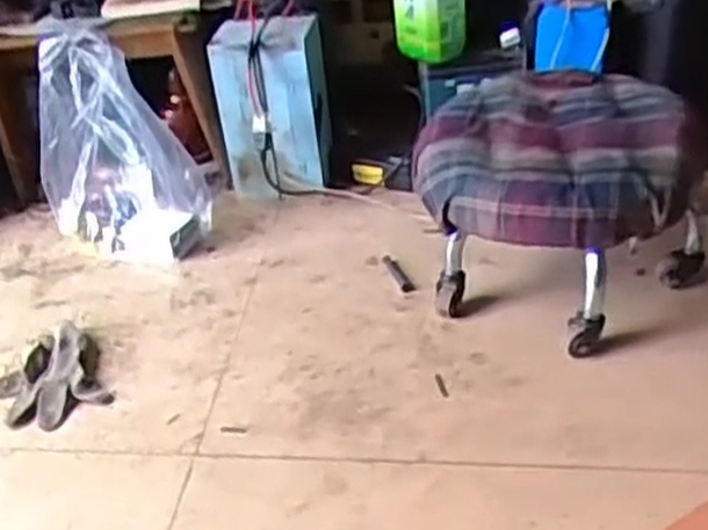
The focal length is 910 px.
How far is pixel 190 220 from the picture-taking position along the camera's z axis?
4.609 feet

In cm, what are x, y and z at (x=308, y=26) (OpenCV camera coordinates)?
(-7.1, -36.5, 140.5)

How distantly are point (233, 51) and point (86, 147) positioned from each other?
0.271 metres

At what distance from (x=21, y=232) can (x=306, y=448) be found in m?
0.747

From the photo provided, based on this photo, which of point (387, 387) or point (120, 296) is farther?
point (120, 296)

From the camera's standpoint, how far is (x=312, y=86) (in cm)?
142.6

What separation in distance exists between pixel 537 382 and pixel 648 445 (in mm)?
153

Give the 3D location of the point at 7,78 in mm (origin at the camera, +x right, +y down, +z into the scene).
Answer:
(-561, -303, 1461)

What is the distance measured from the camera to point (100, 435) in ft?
3.516

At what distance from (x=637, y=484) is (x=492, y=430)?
6.39 inches

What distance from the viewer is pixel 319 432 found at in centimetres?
104.7

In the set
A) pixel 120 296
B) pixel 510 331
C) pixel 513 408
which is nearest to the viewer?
pixel 513 408

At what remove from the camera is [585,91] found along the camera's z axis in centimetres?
121.2

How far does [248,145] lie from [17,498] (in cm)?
64.7

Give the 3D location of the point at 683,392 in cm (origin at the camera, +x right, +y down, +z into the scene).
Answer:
(37.8, 14.7, 106.1)

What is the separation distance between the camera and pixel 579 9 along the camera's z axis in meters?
1.390

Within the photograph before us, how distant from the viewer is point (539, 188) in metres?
1.031

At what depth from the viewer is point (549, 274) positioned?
51.80 inches

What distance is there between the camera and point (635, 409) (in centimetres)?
105.3

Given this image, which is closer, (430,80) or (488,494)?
(488,494)

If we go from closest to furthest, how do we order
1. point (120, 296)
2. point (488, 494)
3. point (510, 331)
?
point (488, 494), point (510, 331), point (120, 296)

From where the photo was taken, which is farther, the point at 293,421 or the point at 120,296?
the point at 120,296

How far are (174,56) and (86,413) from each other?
2.154 ft
